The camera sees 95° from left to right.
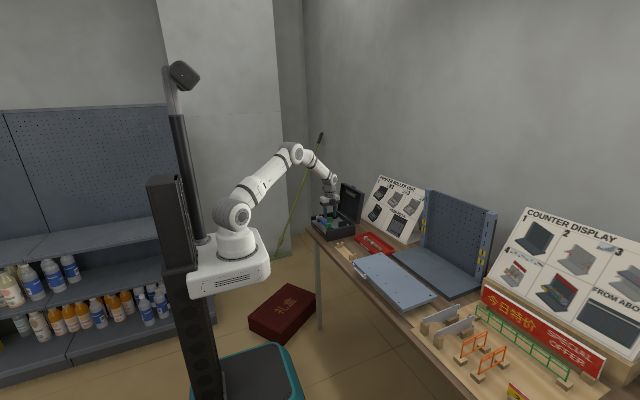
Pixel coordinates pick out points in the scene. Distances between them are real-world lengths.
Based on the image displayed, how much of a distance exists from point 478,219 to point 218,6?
226.1 centimetres

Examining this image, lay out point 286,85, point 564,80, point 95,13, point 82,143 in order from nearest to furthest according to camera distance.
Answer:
point 564,80 → point 82,143 → point 95,13 → point 286,85

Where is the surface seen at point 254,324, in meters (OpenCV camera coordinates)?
(-0.447, 0.850, 1.990)

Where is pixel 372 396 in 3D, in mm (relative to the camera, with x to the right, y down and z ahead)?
(284, 1065, 1580)

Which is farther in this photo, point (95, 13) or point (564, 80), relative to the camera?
point (95, 13)

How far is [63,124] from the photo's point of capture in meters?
1.67

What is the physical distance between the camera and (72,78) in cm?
218.3

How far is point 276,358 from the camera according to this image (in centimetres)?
150.9

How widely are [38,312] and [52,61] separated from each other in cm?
173.6

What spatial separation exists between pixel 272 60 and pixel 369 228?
64.33 inches

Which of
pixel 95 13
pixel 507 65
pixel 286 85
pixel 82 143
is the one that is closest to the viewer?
pixel 507 65

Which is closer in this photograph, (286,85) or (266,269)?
(266,269)

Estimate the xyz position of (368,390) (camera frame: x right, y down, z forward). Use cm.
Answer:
(26.8, 105.3, 161.2)

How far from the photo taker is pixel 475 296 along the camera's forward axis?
115.0 cm

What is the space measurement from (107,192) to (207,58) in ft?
3.93

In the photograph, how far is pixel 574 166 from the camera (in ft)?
3.20

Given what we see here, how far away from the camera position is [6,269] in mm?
1654

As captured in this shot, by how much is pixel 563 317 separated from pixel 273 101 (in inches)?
91.50

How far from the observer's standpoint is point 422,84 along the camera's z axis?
1521 millimetres

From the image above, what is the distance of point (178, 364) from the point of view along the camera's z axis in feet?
5.93

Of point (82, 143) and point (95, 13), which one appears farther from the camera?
point (95, 13)

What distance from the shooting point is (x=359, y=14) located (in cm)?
191.0

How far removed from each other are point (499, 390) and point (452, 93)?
46.16 inches
